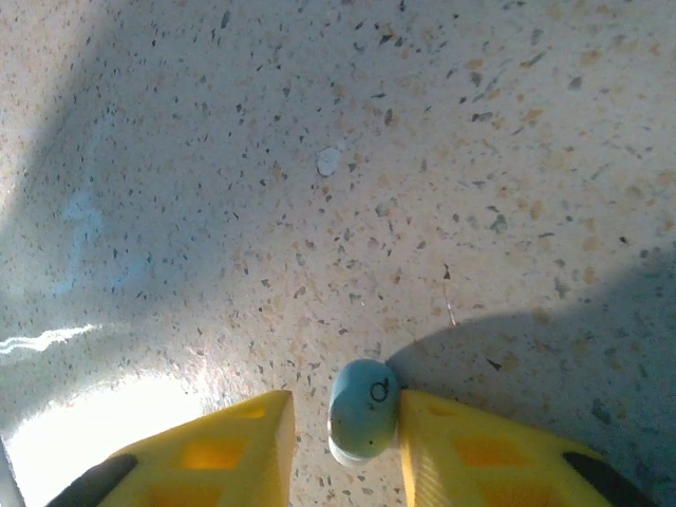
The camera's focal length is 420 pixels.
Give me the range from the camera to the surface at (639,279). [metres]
Close to 0.071 metres.
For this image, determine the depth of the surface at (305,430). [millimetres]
About 117 millimetres.
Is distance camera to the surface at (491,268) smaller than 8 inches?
Yes
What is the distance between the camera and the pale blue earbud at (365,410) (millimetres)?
91 millimetres, roughly.
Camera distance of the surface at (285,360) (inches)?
About 4.7 inches from the camera.
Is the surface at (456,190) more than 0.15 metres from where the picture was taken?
No
